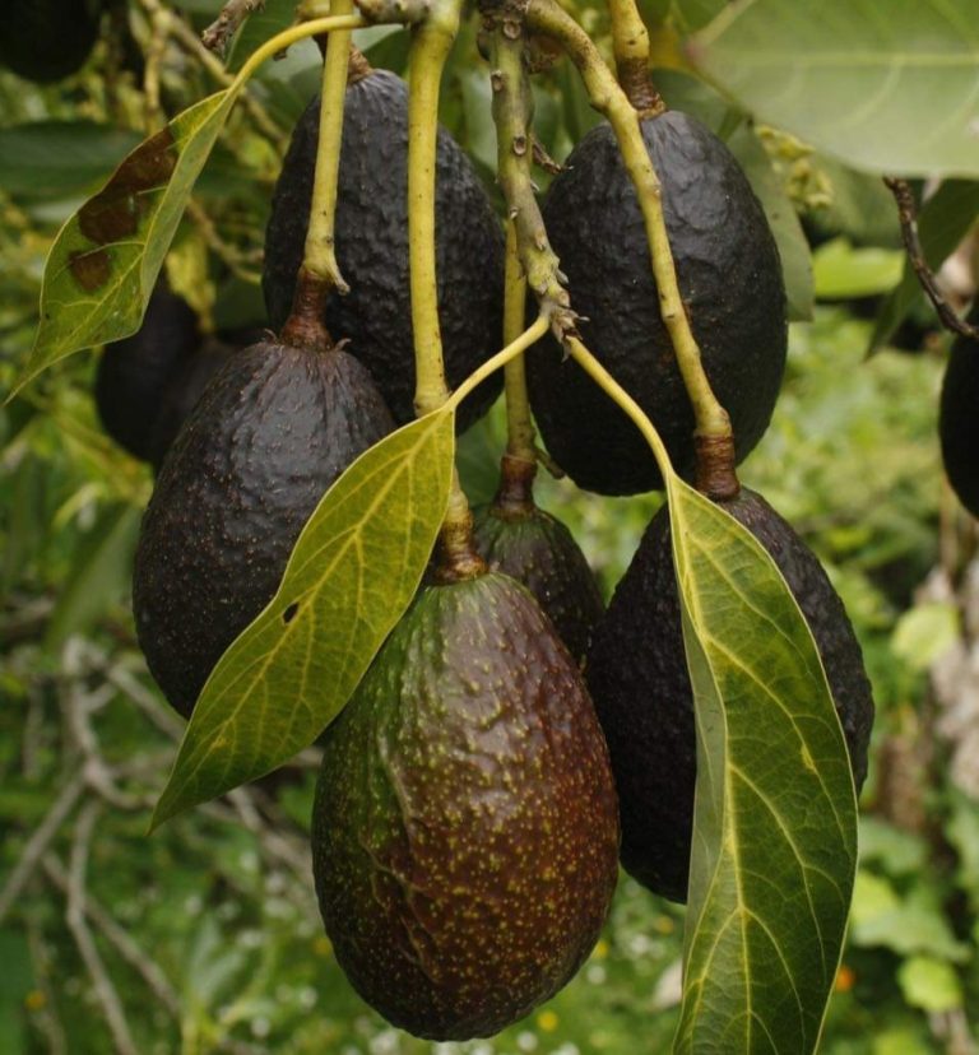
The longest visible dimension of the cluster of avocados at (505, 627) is 22.8 centimeters.
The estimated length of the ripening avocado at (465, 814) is 10.4 centimeters.
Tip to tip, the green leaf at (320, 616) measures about 11.4 centimeters.
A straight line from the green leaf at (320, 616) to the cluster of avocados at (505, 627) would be 4.6 centimeters long.
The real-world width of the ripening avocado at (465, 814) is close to 6.8 centimeters.
